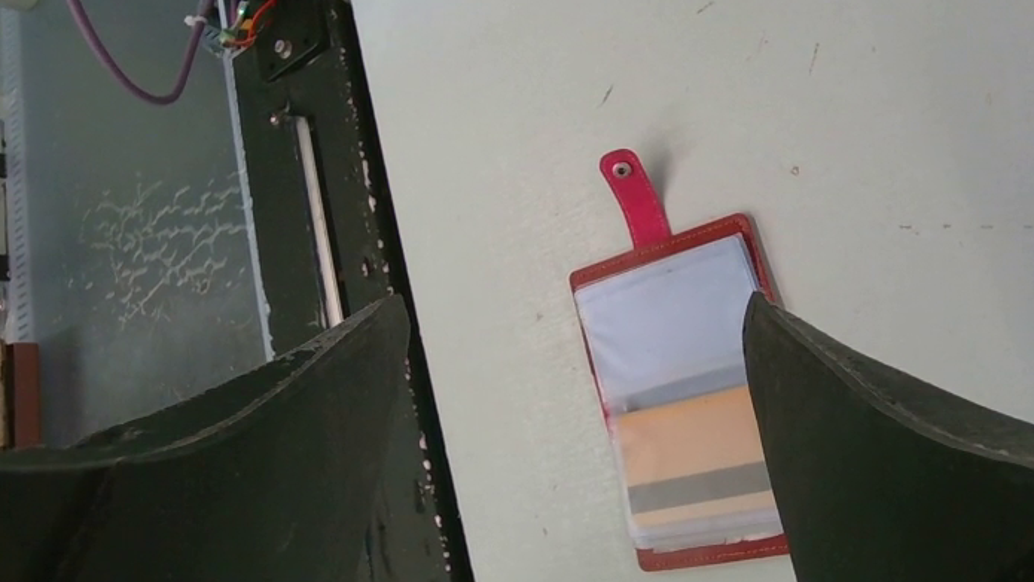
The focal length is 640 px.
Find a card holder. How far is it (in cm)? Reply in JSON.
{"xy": [659, 296], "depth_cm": 33.1}
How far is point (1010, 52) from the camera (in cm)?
28.0
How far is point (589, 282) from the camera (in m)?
0.351
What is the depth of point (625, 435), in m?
0.329
